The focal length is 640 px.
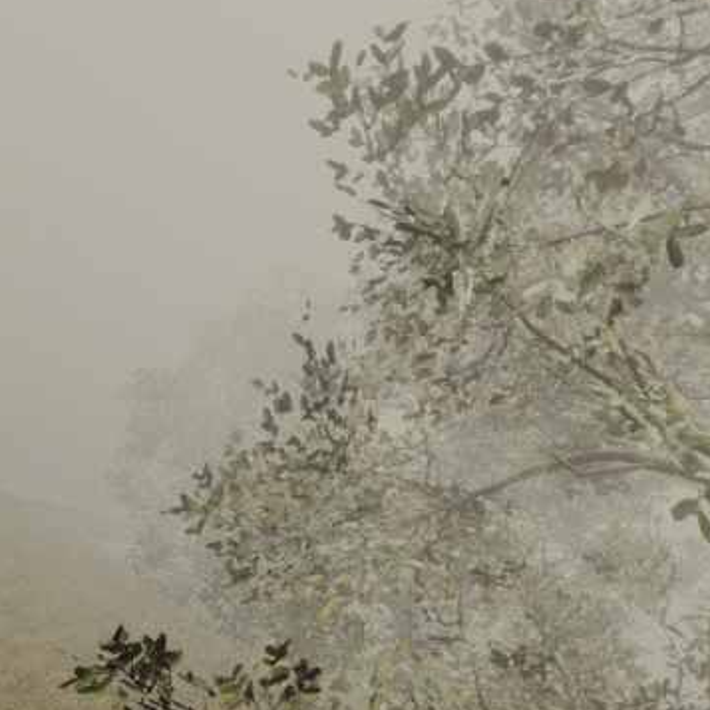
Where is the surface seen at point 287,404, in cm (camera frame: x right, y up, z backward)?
(-61, -49, -587)

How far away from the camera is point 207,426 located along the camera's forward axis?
3465 centimetres

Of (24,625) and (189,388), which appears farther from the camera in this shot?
(189,388)

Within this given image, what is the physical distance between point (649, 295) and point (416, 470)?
4.47 meters

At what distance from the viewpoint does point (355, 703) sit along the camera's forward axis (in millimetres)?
24052

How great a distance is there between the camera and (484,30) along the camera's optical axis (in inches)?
369

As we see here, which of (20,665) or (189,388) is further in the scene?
(189,388)

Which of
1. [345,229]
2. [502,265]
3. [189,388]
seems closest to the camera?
[502,265]

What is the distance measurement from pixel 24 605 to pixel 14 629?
3.67 metres

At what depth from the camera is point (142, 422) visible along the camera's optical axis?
97.0ft

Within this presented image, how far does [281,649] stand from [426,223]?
3.53 metres

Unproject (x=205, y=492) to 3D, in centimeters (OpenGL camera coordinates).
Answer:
(-653, -620, -2785)

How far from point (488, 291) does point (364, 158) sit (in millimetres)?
1979

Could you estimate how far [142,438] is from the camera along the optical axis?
97.4ft

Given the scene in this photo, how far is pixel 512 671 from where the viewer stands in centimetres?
660

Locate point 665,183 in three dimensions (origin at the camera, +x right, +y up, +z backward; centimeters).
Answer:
(328, 176, -678)

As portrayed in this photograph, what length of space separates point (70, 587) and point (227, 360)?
16.4 m

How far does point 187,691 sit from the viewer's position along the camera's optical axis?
16.1 meters

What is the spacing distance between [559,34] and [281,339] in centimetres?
2569

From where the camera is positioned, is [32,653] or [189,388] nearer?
[32,653]

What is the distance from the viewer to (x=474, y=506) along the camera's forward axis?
862cm

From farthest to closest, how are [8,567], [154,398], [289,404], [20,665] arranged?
[154,398]
[8,567]
[20,665]
[289,404]
